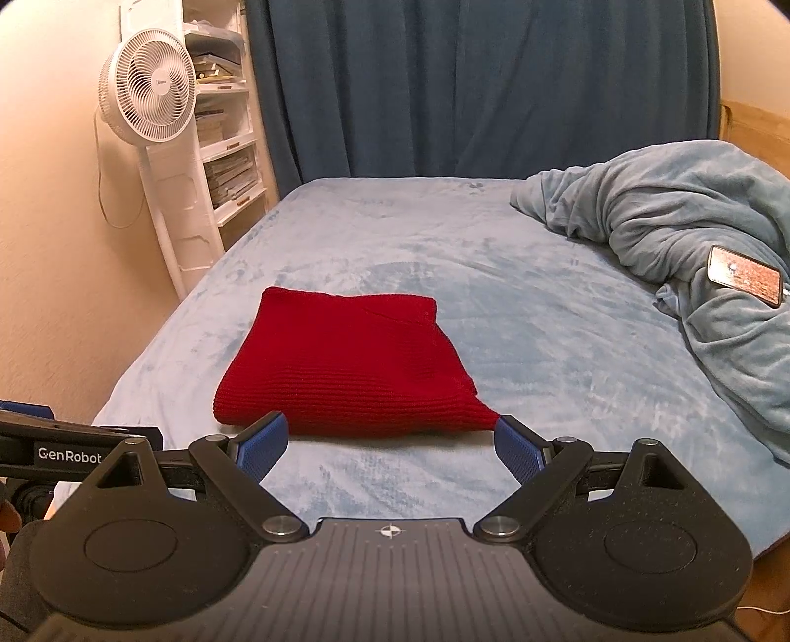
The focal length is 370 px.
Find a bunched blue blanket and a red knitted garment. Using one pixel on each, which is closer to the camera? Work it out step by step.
Bunched blue blanket: at (691, 237), depth ~ 50.1 cm
Red knitted garment: at (345, 365), depth ~ 42.9 cm
Comparison: 42.9 < 50.1
Answer: red knitted garment
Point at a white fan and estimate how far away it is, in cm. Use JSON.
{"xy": [147, 94], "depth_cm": 61.2}
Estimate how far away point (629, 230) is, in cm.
66.0
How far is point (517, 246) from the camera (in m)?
0.849
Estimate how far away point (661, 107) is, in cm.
105.0
